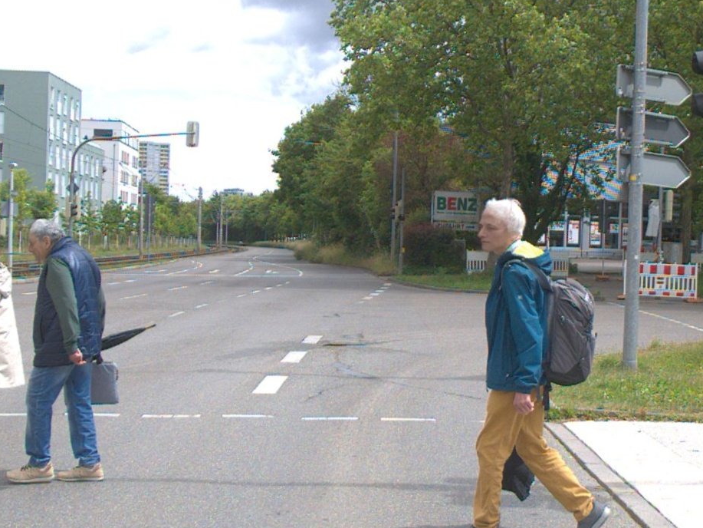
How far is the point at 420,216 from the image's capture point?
55580 millimetres

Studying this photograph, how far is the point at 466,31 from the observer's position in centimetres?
4280

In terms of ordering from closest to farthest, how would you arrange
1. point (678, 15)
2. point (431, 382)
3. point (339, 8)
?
point (431, 382)
point (678, 15)
point (339, 8)

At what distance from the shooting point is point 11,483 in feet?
23.9

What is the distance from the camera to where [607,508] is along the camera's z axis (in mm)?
6404

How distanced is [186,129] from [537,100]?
60.4 ft

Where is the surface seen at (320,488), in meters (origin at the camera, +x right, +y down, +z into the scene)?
(-0.20, 1.36, 7.91)

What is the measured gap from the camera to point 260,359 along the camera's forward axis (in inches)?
625

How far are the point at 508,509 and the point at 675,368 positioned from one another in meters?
8.47

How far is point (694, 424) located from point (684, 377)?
2585mm

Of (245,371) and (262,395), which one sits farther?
(245,371)

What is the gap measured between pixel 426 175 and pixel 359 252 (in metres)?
17.9

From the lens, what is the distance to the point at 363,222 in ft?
232

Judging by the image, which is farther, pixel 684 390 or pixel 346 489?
pixel 684 390

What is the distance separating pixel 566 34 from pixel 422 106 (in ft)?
37.5

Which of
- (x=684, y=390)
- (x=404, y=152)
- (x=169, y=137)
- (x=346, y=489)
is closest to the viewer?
(x=346, y=489)

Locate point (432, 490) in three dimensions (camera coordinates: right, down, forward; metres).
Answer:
(0.52, 1.36, 7.85)

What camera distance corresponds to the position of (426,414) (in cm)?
1122

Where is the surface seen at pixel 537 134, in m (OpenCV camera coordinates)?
(7.54, -5.02, 50.03)

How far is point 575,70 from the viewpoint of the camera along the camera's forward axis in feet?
127

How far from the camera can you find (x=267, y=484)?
805 cm

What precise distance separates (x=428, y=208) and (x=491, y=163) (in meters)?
3.78
